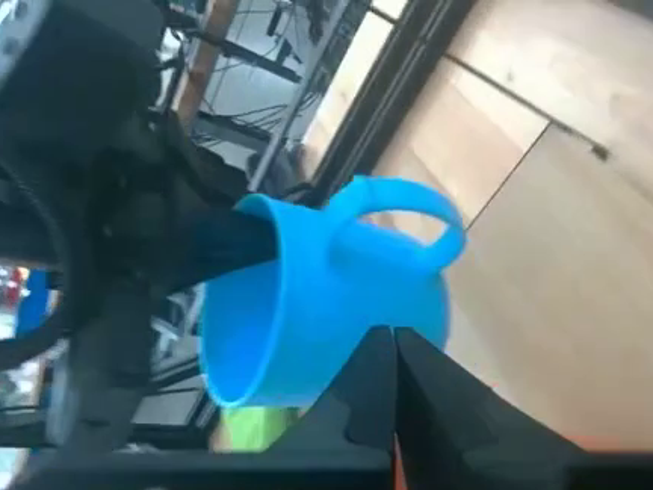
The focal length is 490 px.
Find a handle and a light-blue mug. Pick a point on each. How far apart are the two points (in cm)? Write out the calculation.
Handle: at (372, 195), depth ≈ 18.3 cm
Light-blue mug: at (351, 279), depth ≈ 18.1 cm
Gap across the image ≈ 3.2 cm
Depth gap = 18.3 − 18.1 = 0.2 cm
Distance = √(gap across the image² + depth gap²) = √(3.2² + 0.2²) = 3.2 cm
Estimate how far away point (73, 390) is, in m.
0.160
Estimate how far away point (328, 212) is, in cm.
18.9
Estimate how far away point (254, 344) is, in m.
0.217
